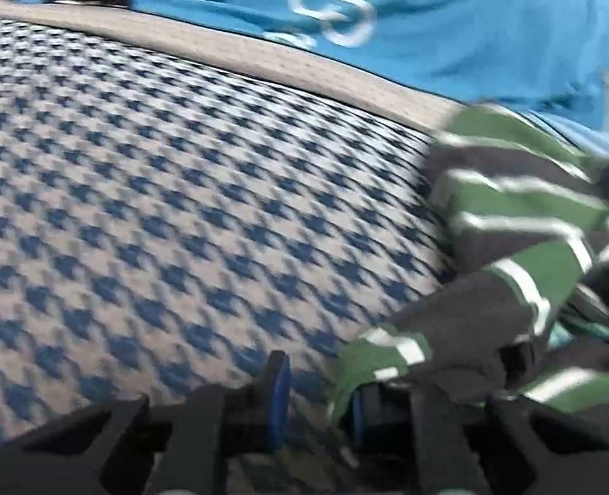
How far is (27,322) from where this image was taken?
178mm

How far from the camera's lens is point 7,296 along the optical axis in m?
0.18

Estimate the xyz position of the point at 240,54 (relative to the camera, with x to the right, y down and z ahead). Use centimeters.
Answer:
(-5.3, -15.9, 36.6)

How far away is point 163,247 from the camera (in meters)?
0.23

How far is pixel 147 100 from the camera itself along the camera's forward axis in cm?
30.9

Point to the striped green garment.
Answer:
[592,284]

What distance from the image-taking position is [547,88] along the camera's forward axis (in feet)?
1.11

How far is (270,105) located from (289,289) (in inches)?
6.46

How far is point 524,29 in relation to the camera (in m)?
0.33

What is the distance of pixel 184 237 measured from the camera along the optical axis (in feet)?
0.76

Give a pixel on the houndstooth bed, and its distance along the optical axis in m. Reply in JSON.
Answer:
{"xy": [50, 195], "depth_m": 0.230}

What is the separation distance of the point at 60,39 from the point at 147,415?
39.5cm

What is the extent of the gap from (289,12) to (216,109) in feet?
0.41

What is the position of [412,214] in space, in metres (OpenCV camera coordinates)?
(0.063, -0.020, 0.275)

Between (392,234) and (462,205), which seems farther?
(392,234)

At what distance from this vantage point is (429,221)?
274 mm

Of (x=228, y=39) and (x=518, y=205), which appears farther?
(x=228, y=39)

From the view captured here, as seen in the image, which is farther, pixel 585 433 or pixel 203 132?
pixel 203 132

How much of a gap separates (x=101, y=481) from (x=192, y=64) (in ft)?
1.19
